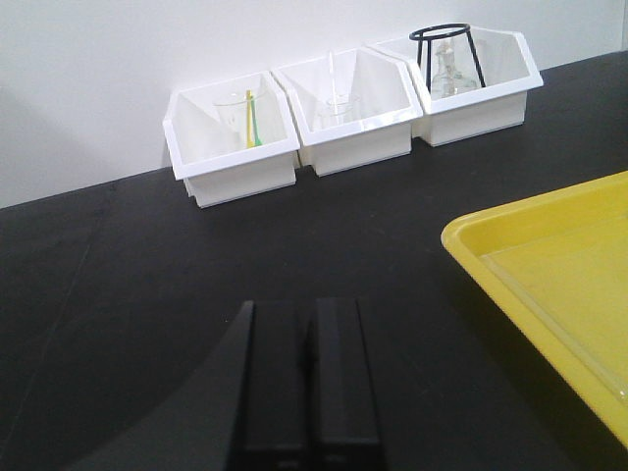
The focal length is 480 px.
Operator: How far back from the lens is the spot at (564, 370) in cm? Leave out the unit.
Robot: 26.2
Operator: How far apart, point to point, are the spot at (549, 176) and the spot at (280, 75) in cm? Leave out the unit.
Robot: 40.2
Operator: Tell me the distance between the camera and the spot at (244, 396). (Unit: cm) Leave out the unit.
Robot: 7.9
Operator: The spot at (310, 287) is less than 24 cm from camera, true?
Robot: no
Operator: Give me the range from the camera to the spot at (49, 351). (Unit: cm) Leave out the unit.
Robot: 42.6
